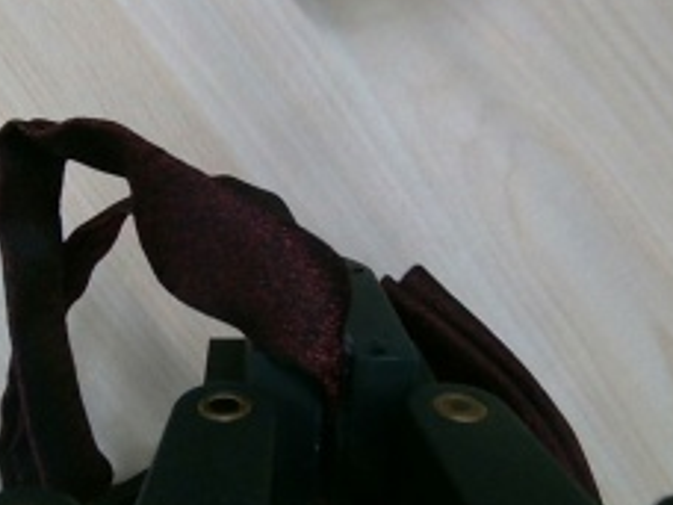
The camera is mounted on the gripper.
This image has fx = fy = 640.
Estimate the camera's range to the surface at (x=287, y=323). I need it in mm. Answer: 87 mm.
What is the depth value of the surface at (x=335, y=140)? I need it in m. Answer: It's roughly 0.181 m from the lens.
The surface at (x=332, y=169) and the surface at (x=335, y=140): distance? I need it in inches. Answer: About 0.3 in, straight-line.
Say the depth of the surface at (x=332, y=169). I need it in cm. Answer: It's 18.0 cm away.
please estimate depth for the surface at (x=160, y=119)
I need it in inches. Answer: It's about 6.6 in away.
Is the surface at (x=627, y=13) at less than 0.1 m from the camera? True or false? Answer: False.
